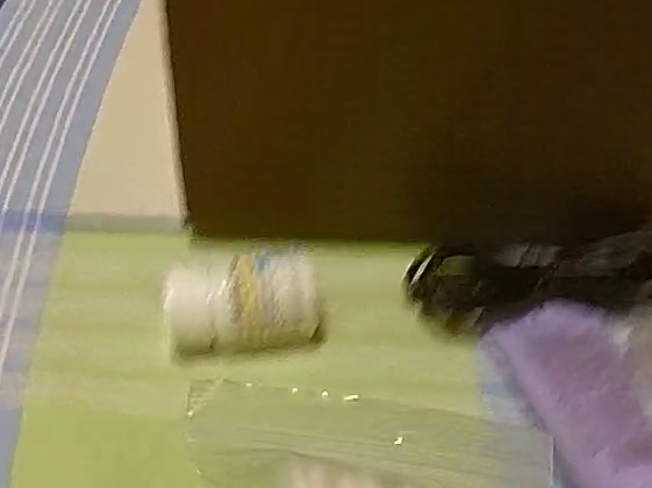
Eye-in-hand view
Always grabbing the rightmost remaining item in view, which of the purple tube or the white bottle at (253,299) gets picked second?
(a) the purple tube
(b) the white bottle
(b)
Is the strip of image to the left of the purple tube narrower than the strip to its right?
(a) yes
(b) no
(b)
